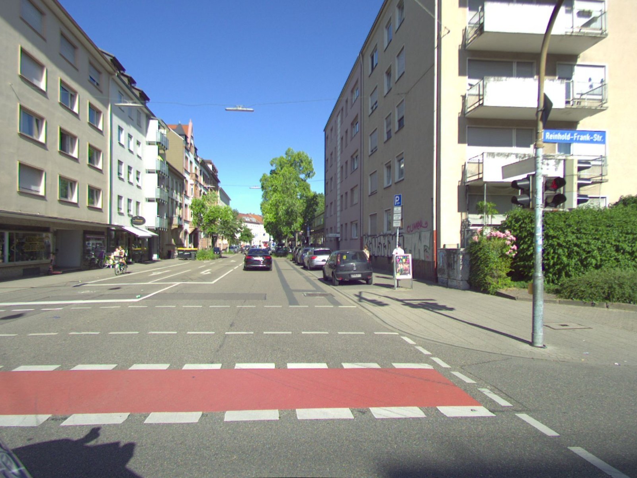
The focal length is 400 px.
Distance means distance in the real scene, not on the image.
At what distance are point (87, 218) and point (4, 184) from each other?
8.42 metres

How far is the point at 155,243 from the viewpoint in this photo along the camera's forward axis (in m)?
42.5

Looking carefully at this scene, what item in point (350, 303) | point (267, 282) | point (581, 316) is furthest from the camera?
point (267, 282)

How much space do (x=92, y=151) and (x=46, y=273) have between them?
1053cm

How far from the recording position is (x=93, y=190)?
2733 cm

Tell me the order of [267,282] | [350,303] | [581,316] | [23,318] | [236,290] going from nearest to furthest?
1. [23,318]
2. [581,316]
3. [350,303]
4. [236,290]
5. [267,282]

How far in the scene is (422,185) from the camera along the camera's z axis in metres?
18.5

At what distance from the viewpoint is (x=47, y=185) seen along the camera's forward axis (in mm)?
21108

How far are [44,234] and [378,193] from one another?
1934 cm

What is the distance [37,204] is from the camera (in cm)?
2018

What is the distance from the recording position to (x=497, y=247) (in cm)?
1281

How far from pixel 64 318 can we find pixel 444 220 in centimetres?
1360

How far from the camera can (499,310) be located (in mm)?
9947

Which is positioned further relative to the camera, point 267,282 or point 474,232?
point 267,282

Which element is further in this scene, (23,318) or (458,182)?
(458,182)

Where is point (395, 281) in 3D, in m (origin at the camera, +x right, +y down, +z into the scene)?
(3.45, 1.82, 17.93)

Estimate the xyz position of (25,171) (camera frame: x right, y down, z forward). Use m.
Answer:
(-14.84, -3.29, 19.39)

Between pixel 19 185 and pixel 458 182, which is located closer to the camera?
pixel 458 182

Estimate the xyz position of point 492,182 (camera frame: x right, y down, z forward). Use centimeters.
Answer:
(684, -218, 1603)

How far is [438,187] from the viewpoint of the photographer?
16751mm

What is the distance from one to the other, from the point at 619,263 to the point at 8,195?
79.3ft

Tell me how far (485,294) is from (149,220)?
111 ft

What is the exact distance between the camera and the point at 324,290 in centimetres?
1505
